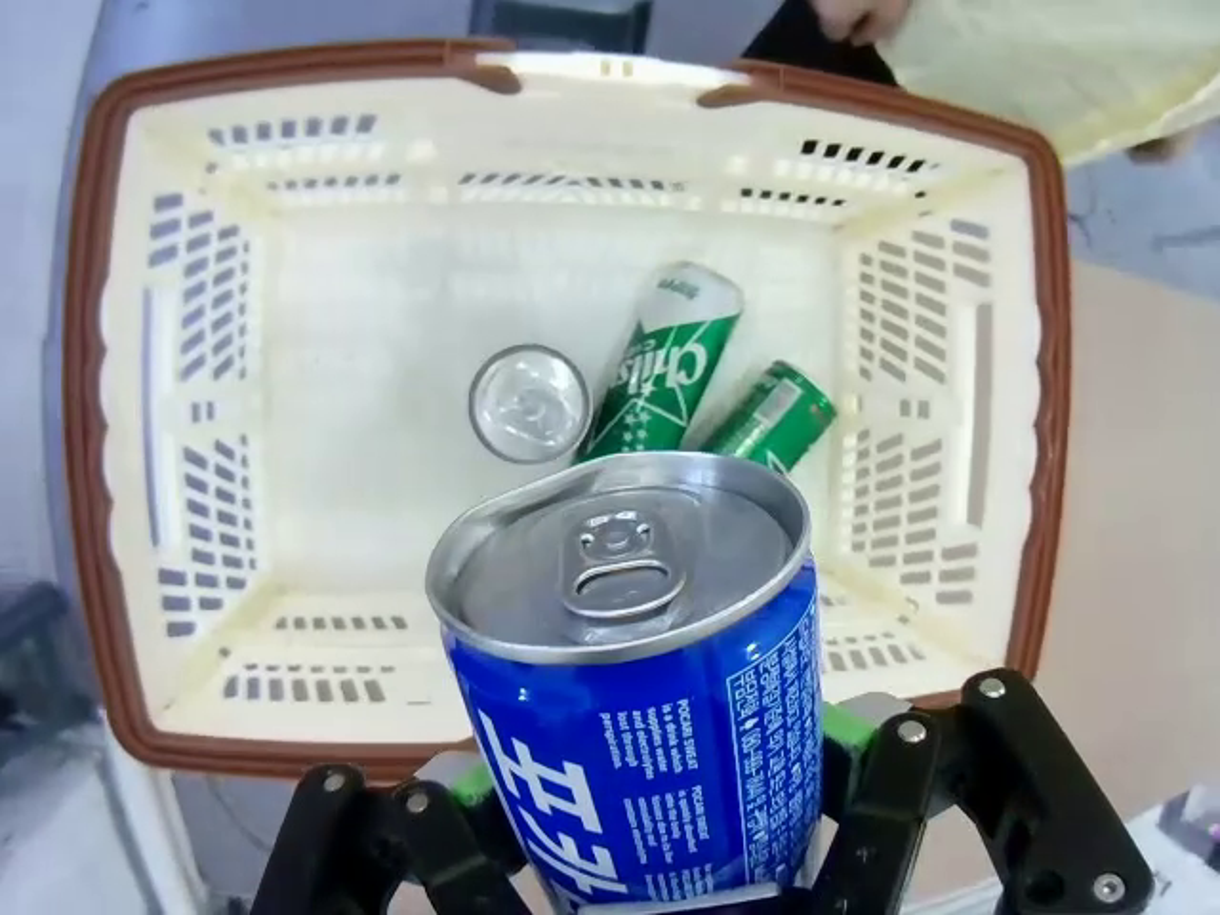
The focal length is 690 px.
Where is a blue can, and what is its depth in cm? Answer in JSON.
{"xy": [624, 601], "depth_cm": 8.9}
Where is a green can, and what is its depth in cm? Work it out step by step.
Pixel: (786, 410)
Edges: (741, 403), (802, 455)
Span in pixels = sqrt((802 - 741)^2 + (455 - 403)^2) = 80 px
True span ≈ 4.7 cm
Depth = focal length * true span / span in pixels = 690 * 4.7 / 80 = 40.5 cm
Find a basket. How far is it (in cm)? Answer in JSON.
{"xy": [315, 229], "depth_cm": 37.7}
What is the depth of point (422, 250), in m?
0.389
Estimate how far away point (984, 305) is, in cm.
28.7
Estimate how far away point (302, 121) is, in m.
0.226
